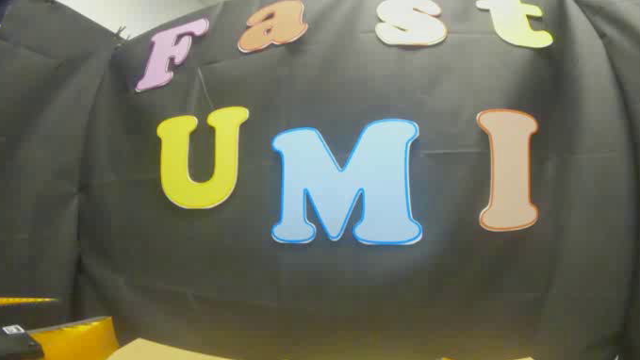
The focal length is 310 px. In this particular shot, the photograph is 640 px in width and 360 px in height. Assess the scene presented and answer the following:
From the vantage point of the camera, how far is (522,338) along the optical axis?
526 mm

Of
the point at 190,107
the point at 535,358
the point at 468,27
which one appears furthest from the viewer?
the point at 190,107

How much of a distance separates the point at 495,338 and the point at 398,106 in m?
0.648

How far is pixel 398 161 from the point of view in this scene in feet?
2.096

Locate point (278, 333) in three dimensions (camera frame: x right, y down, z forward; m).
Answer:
(-0.113, 0.418, 0.674)

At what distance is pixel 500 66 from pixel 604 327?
0.778 meters

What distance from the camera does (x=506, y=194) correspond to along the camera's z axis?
1.883ft

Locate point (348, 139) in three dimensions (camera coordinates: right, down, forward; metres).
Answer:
(0.061, -0.103, 0.684)

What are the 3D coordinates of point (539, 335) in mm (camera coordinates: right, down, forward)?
(520, 389, 509)

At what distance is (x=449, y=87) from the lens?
0.638m

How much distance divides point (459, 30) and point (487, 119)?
28.9 centimetres

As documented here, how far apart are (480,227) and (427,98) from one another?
0.341m

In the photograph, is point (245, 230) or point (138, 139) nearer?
point (245, 230)

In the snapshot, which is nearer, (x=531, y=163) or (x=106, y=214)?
(x=531, y=163)

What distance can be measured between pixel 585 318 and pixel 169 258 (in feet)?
3.675

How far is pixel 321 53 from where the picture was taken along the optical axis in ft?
2.416

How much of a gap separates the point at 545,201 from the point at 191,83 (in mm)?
994

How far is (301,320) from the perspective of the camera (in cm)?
66.2

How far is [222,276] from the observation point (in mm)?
733

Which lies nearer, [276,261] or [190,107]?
[276,261]

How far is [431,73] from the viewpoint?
65.4cm

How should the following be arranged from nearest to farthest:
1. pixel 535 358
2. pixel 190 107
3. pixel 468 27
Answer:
pixel 535 358
pixel 468 27
pixel 190 107

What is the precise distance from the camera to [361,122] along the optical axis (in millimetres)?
681
